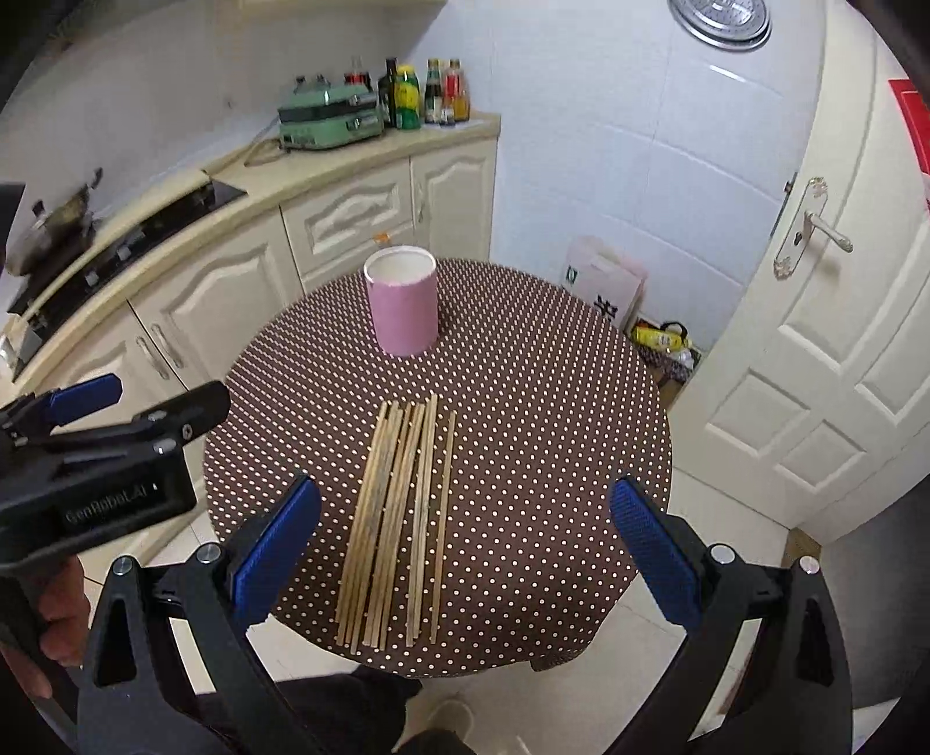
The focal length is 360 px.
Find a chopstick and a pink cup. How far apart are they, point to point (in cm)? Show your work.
Chopstick: pixel (450, 434), depth ≈ 36.8 cm
Pink cup: pixel (399, 318), depth ≈ 39.5 cm
Offset across the image ≈ 13.8 cm
Depth offset = 39.5 − 36.8 = 2.7 cm
Straight-line distance = √(offset across the image² + depth offset²) = √(13.8² + 2.7²) = 14.1 cm
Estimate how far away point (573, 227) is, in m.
1.10
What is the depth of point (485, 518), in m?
0.31
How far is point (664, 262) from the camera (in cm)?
95.3
